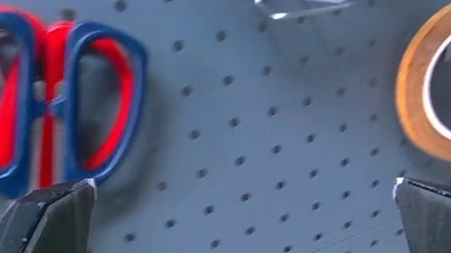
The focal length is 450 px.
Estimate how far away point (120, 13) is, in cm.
21.3
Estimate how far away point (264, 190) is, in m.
0.28
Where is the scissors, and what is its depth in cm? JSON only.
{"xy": [41, 90], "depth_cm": 19.0}
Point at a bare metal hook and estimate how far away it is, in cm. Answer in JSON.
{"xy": [332, 5], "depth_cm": 25.1}
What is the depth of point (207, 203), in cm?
26.7
